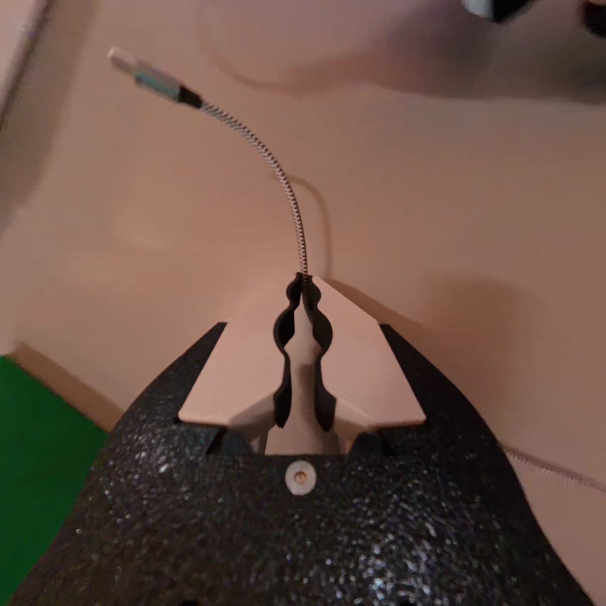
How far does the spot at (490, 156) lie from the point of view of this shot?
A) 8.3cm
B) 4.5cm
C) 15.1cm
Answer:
C) 15.1cm
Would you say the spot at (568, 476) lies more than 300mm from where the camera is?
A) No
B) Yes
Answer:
A) No
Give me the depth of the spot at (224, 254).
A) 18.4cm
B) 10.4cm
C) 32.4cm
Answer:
A) 18.4cm
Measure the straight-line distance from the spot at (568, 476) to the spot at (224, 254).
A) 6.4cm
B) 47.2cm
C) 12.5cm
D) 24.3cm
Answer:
D) 24.3cm
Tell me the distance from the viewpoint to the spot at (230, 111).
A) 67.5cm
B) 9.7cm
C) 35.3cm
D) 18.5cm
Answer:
D) 18.5cm
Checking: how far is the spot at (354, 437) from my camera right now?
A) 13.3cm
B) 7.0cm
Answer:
B) 7.0cm
